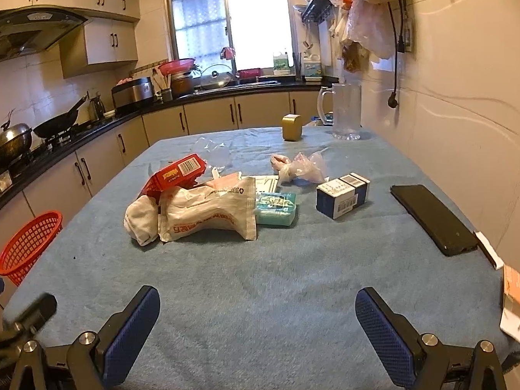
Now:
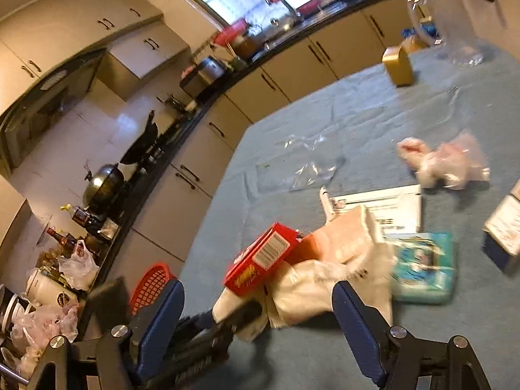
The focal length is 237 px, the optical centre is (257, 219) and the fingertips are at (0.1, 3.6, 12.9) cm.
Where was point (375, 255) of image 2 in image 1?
[249, 183]
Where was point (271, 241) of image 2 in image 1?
[190, 161]
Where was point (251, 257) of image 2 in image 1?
[177, 164]
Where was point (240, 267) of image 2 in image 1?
[166, 169]
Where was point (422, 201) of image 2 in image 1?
[279, 187]
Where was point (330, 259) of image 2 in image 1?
[216, 189]
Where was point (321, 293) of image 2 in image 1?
[211, 199]
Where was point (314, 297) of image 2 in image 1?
[205, 203]
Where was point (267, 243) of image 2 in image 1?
[188, 161]
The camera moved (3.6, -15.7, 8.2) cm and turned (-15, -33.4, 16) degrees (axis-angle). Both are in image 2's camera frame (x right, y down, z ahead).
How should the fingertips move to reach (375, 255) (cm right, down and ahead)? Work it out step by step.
In image 1: (249, 183)
Lens distortion: significant, but it mostly cancels in the depth
Corrected for the turn = (249, 183) rotated by (15, 33.4, -16) degrees = (383, 84)
Disparity in y = 84 - 255 = -171 px
Pixels from centre = 84 - 219 = -135 px
Depth = (focal length * move down - pixels from centre * move ahead) / disparity = (237 * (-15.7) - (-135) * 8.2) / (-171) = (-3720.9 - (-1107)) / (-171) = -2613.9 / (-171) = 15.3 cm
Right of the camera ≈ 8.5 cm
Down from the camera ≈ 2.6 cm
Offset = (right, down, depth) - fingertips = (8.5, 2.6, 15.3) - (0.1, 3.6, 12.9) = (8.4, -1.0, 2.4) cm
Is that point where the fingertips would close? no
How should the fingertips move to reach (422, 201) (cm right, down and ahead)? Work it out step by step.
In image 1: (279, 187)
Lens distortion: significant, but it mostly cancels in the depth
Corrected for the turn = (279, 187) rotated by (15, 33.4, -16) degrees = (430, 69)
Disparity in y = 69 - 201 = -132 px
Pixels from centre = 69 - 219 = -150 px
Depth = (focal length * move down - pixels from centre * move ahead) / disparity = (237 * (-15.7) - (-150) * 8.2) / (-132) = (-3720.9 - (-1230)) / (-132) = -2490.9 / (-132) = 18.9 cm
Right of the camera ≈ 16.1 cm
Down from the camera ≈ -1.7 cm
Offset = (right, down, depth) - fingertips = (16.1, -1.7, 18.9) - (0.1, 3.6, 12.9) = (16.0, -5.3, 6.0) cm
Is that point where the fingertips would close? no
